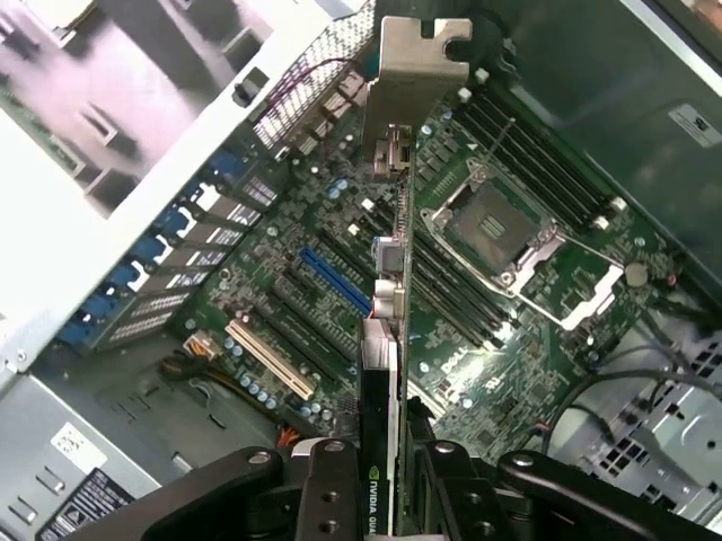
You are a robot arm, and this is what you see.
measured depth of the processor socket at (496, 224): 358 millimetres
nearer the camera, point (551, 495) or point (104, 246): point (551, 495)
point (252, 218) observed depth: 331 millimetres
point (459, 294)-point (279, 113) closer to camera: point (279, 113)
point (31, 510)-point (454, 361) closer to camera: point (31, 510)
Euclidean point (551, 495)–the processor socket at (496, 224): 291 millimetres
